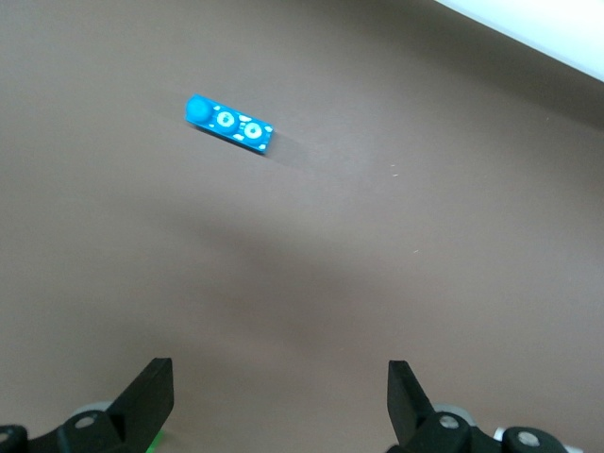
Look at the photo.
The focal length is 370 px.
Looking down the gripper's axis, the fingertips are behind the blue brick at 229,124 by 0.249 metres.
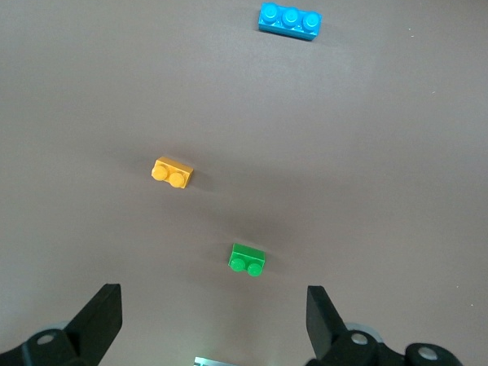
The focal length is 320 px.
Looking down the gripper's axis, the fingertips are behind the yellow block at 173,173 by 0.379 metres.
